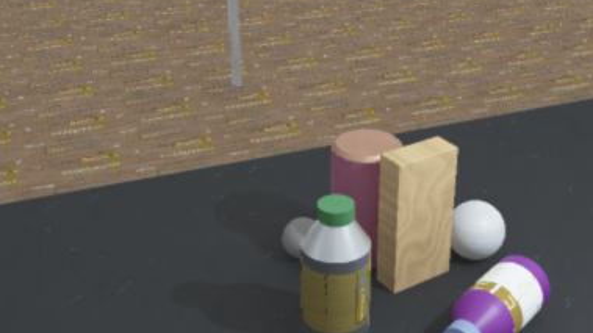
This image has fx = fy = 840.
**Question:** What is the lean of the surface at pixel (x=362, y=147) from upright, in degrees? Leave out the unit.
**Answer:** 89

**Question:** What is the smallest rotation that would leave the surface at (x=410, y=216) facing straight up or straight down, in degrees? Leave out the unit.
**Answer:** 90

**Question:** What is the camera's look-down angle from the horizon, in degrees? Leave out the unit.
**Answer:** 28

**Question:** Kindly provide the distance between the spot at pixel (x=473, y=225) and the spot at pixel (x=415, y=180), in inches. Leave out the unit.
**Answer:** 4

